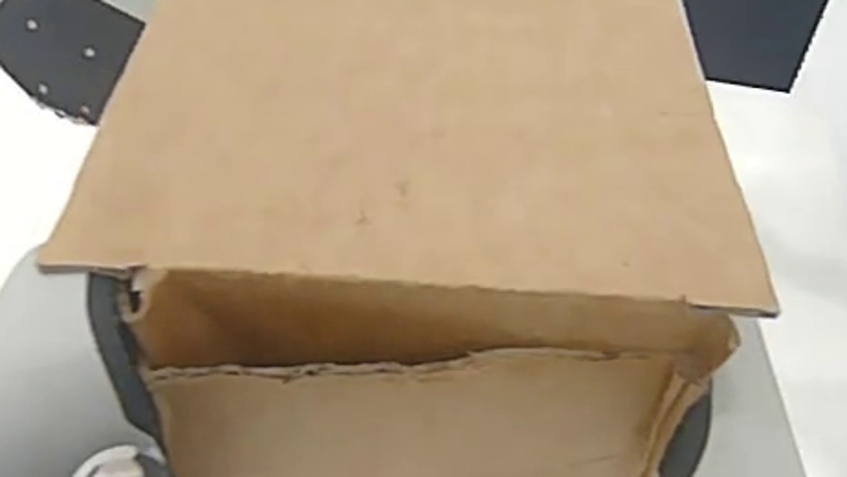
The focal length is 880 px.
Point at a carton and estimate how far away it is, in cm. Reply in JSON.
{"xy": [402, 138], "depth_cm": 11.3}
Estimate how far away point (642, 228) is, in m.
0.103
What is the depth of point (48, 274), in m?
0.097
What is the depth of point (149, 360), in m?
0.104
